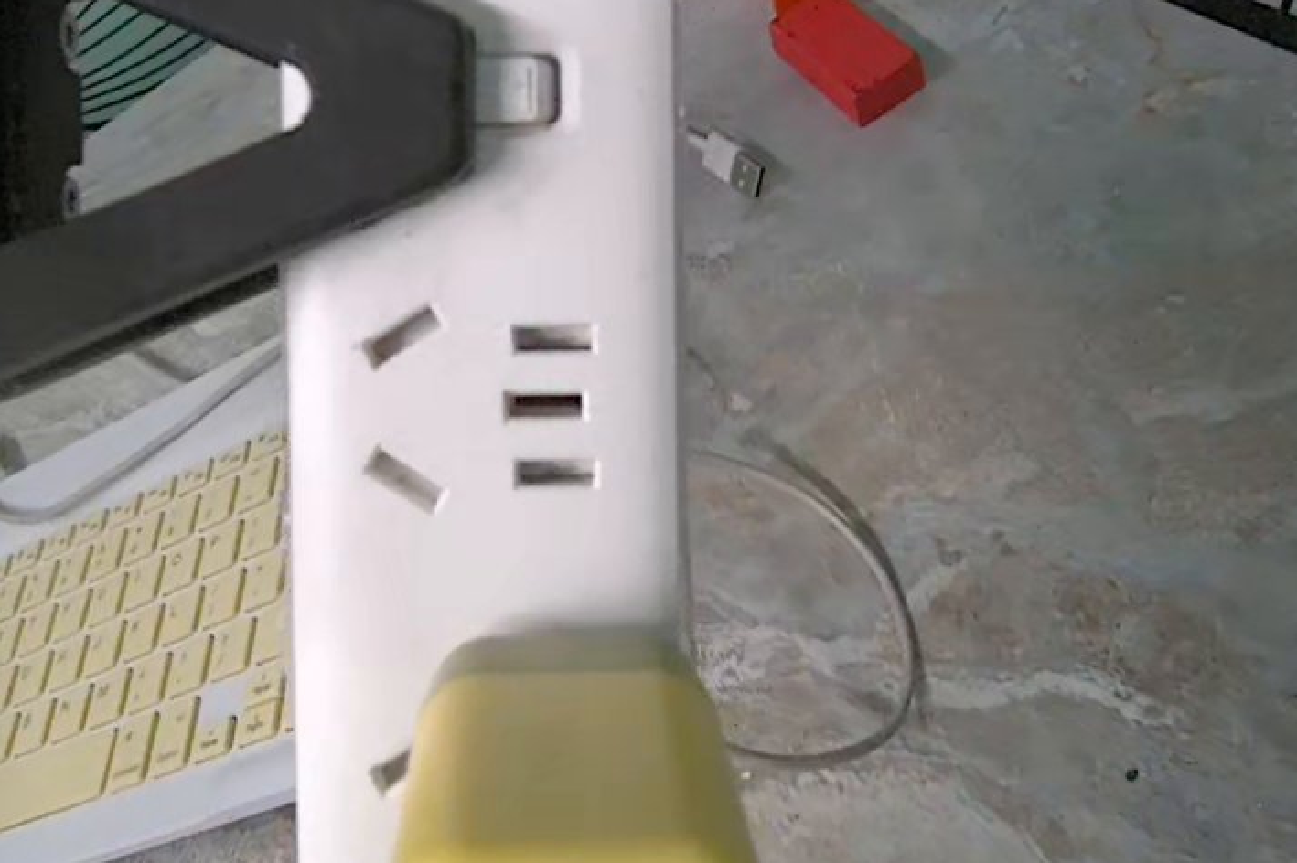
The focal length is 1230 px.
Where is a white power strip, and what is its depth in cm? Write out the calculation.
Location: (482, 333)
Edge pixels: (290, 394), (674, 386)
Size in pixels = sqrt((674 - 290)^2 + (394 - 386)^2) = 384 px
Physical size ≈ 3.9 cm
Distance = focal length * physical size / size in pixels = 1230 * 3.9 / 384 = 12.5 cm
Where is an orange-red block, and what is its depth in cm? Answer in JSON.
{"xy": [836, 44], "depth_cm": 46.1}
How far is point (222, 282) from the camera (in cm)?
11.8
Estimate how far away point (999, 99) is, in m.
0.433
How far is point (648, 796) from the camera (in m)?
0.088
